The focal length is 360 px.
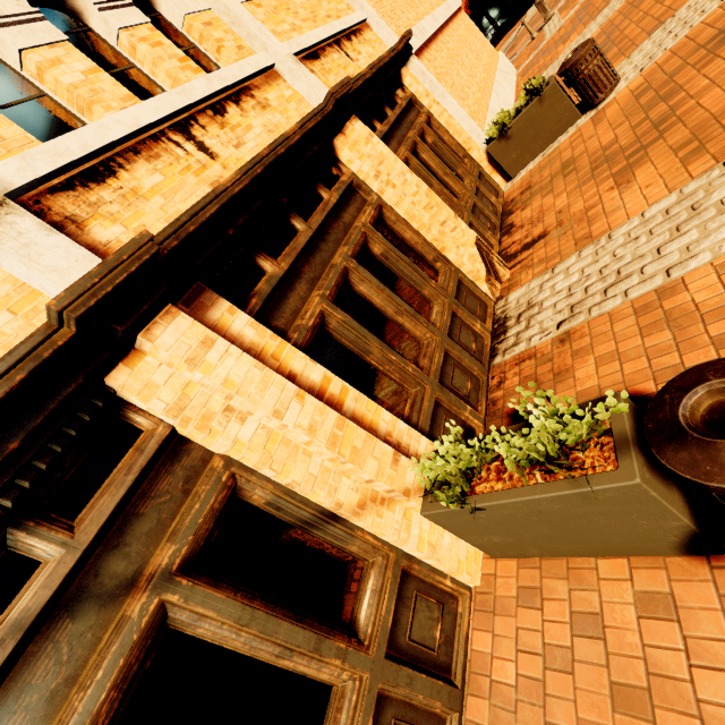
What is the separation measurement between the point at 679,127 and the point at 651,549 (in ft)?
16.2

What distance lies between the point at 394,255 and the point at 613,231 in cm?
248

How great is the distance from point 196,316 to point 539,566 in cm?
305

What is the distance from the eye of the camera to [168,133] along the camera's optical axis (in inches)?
118

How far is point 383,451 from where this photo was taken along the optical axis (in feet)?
8.97

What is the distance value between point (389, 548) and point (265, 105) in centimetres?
453

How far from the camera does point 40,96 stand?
8.70 ft

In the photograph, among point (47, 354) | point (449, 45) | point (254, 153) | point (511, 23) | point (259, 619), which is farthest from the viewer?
point (511, 23)

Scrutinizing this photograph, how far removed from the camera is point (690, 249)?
316cm

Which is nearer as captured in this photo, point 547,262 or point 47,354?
point 47,354

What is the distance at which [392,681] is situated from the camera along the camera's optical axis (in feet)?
7.79

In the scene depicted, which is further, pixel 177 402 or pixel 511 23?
pixel 511 23

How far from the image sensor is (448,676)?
2.67 metres

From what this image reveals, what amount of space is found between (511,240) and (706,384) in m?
5.11

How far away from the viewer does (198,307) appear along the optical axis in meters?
2.52

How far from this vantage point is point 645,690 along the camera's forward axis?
6.18ft

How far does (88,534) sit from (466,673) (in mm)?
2678

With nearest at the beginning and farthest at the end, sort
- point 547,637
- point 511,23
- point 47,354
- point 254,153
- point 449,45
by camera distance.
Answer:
point 47,354 < point 547,637 < point 254,153 < point 449,45 < point 511,23

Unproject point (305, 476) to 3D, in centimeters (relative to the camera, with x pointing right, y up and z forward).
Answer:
(-39, -77, 246)

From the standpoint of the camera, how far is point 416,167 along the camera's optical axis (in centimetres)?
592

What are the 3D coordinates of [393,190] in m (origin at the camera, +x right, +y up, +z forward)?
(0.41, 2.27, 4.79)

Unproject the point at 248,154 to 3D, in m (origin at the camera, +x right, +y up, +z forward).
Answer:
(-1.08, 1.98, 3.45)

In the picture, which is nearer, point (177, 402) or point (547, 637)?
point (177, 402)
